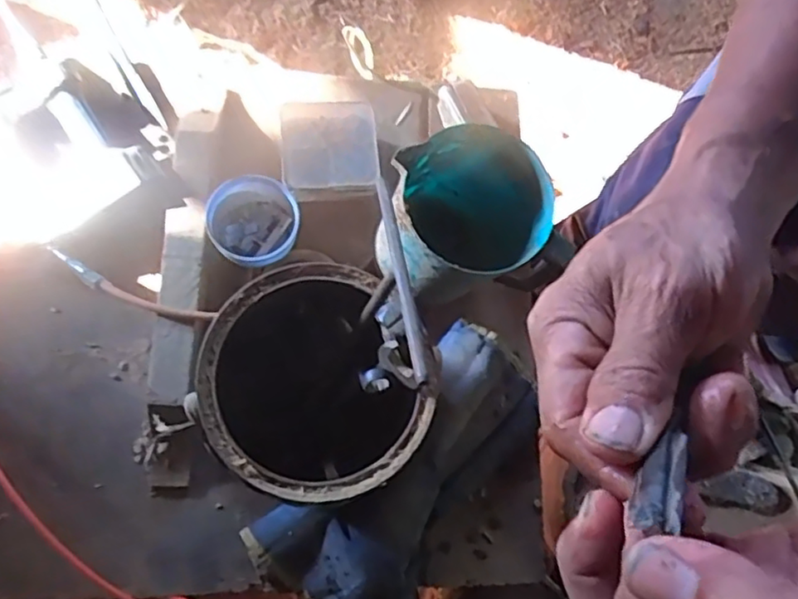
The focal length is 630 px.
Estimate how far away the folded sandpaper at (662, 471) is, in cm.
17.8
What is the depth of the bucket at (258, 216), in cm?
68.2
